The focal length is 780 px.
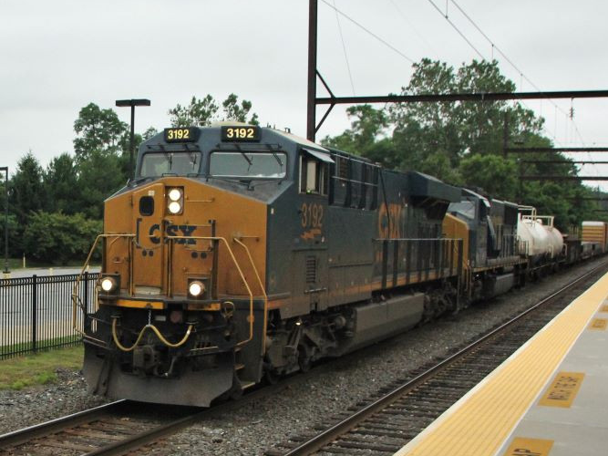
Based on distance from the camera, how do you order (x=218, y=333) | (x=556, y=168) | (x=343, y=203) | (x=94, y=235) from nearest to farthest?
(x=218, y=333) → (x=343, y=203) → (x=94, y=235) → (x=556, y=168)

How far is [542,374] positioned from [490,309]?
1275 cm

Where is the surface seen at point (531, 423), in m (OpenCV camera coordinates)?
(2.48, 2.13, 8.66)

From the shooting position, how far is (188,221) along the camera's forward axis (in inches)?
399

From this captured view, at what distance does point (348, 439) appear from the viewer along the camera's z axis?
914 centimetres

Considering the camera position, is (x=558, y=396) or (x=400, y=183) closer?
(x=558, y=396)

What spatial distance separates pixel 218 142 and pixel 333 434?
14.1ft

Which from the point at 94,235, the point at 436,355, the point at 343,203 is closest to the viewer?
the point at 343,203

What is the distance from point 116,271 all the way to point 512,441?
541 cm

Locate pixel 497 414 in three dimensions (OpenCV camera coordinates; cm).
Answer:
(223, 215, 915)

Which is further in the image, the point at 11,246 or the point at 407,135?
the point at 407,135

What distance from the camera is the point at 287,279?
10.6m

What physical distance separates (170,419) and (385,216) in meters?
6.75

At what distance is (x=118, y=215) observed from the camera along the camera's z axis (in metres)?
10.5

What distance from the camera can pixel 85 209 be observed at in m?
58.2

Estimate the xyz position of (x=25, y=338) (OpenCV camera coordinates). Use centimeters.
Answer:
(-511, 203, 1415)

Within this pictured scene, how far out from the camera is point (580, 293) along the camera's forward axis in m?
31.0

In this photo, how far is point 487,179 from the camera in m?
53.2

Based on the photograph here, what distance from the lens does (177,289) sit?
987 centimetres

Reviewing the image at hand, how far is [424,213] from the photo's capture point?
706 inches

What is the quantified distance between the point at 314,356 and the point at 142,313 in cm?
351

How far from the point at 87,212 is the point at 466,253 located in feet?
137

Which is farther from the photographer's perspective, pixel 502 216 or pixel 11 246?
pixel 11 246
